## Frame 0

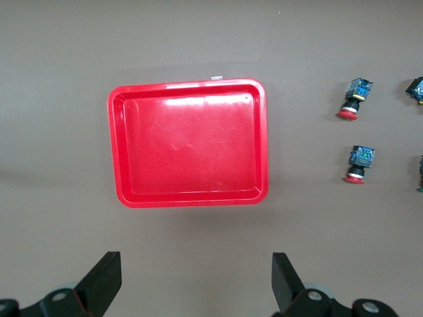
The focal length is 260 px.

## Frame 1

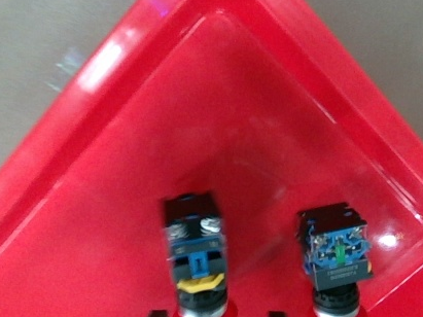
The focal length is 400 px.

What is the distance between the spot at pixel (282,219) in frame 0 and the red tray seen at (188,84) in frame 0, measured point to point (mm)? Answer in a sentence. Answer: I'd say 360 millimetres.
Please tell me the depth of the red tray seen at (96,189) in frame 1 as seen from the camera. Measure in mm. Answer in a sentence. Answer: I'd say 222 millimetres.
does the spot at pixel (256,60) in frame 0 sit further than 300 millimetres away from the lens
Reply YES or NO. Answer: YES
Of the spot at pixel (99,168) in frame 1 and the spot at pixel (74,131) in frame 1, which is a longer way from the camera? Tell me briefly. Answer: The spot at pixel (99,168) in frame 1, by depth.
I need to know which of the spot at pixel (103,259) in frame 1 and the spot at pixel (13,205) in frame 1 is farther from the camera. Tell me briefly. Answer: Looks like the spot at pixel (103,259) in frame 1.
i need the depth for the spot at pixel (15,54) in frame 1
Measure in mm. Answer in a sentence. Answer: That's 197 millimetres.
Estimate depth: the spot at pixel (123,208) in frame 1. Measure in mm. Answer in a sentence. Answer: I'd say 227 millimetres.
